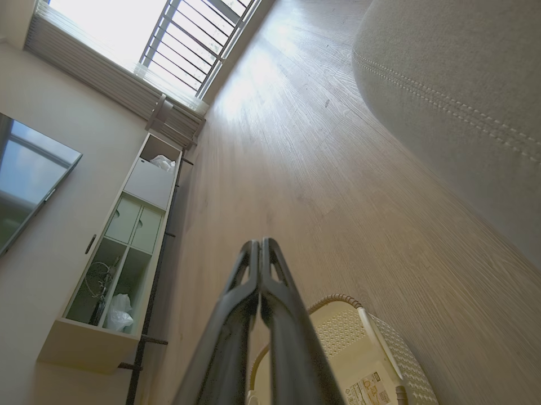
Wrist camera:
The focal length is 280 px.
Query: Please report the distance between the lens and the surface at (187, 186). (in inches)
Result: 100.6
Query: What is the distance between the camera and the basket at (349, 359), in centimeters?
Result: 52.5
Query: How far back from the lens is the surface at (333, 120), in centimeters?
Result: 101.6
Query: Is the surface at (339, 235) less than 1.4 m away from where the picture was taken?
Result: yes
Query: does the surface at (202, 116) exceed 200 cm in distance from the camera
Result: yes
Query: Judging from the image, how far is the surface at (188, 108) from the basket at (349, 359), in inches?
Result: 125.4
